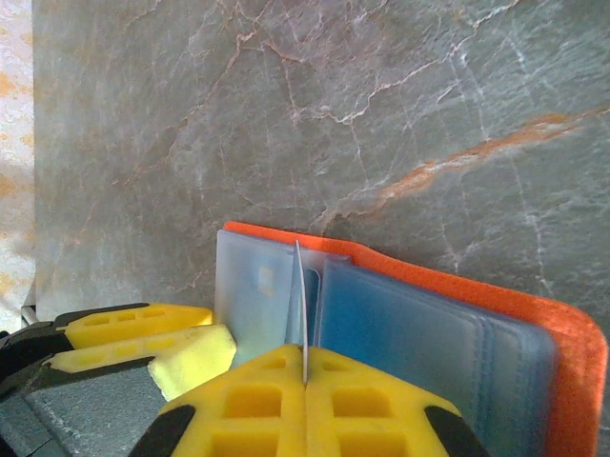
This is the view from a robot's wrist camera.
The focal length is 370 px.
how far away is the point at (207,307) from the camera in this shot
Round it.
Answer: 7 in.
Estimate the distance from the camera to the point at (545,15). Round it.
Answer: 3 in.
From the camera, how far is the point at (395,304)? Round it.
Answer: 4 in.
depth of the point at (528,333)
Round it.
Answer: 3 in.
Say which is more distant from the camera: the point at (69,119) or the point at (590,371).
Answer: The point at (69,119).
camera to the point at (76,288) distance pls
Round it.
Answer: 14 in.
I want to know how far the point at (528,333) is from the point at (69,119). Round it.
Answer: 16 in.
